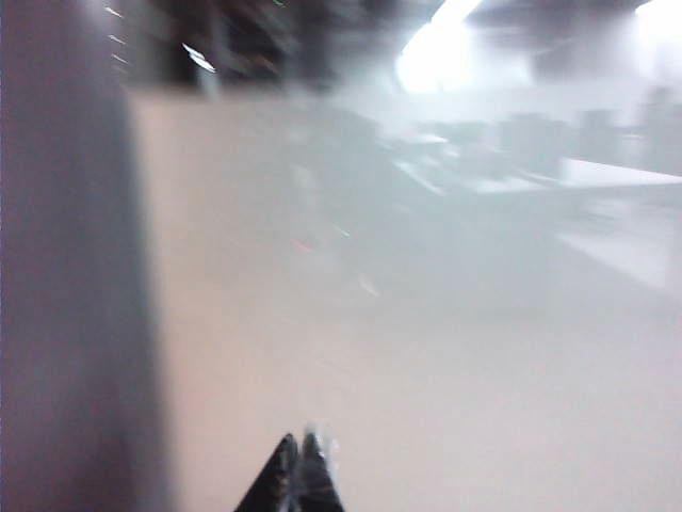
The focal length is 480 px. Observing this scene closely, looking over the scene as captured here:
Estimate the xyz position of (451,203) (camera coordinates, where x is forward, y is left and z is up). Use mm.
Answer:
(465, -100, 49)

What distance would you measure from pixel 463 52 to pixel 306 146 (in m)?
0.166

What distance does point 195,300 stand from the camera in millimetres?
495

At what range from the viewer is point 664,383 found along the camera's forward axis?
48.8 cm

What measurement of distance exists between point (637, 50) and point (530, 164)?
134 millimetres

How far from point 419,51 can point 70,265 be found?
38.2 cm

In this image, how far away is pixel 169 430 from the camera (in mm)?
524

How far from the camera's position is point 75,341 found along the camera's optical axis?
0.482 m

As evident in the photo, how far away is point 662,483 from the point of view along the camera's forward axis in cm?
51.2

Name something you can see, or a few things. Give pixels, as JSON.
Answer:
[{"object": "frosted glass panel", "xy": [426, 353]}]

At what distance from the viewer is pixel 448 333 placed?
0.492 metres

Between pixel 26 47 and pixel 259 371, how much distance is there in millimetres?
364

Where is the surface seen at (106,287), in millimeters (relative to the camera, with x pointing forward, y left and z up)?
(468, 232, -32)

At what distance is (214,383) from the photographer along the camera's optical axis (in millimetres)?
513

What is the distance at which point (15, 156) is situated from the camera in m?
0.438
